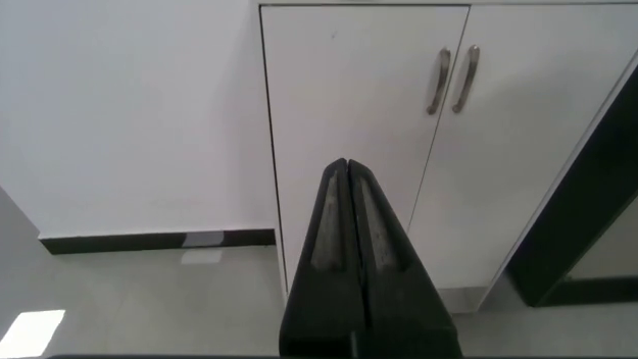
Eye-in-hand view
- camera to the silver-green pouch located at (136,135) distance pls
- This image doesn't seem to have a silver-green pouch in it.
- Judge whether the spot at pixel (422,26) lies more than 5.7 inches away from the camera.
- Yes
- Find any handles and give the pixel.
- (441,81)
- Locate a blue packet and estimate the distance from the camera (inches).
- I'd need a view that shows the blue packet, and this one doesn't.
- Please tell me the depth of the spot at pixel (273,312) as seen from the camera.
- The range from the camera to the spot at pixel (273,312) is 26.2 inches.
